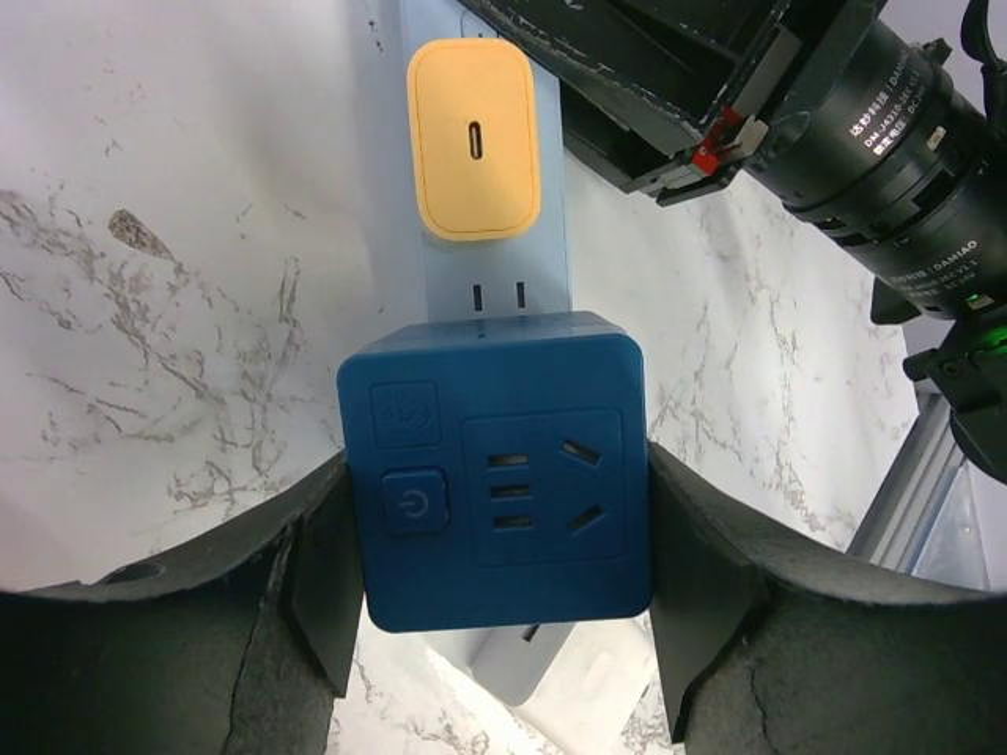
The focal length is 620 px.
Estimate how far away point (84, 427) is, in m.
0.147
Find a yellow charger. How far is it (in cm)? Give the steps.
Location: (474, 121)
Edges: (468, 39), (481, 239)
Apparent size = √((481 − 468)² + (239 − 39)²) = 200 px
Actual size ≈ 4.5 cm
Distance from the camera = focal length × actual size ÷ apparent size = 620 × 4.5 ÷ 200 = 13.9 cm
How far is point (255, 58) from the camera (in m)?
0.166
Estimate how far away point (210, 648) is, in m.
0.065
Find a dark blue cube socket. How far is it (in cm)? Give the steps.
Location: (494, 433)
Edges: (353, 482), (645, 462)
Apparent size = √((645 − 353)² + (482 − 462)²) = 293 px
Actual size ≈ 5.7 cm
Distance from the camera = focal length × actual size ÷ apparent size = 620 × 5.7 ÷ 293 = 12.1 cm
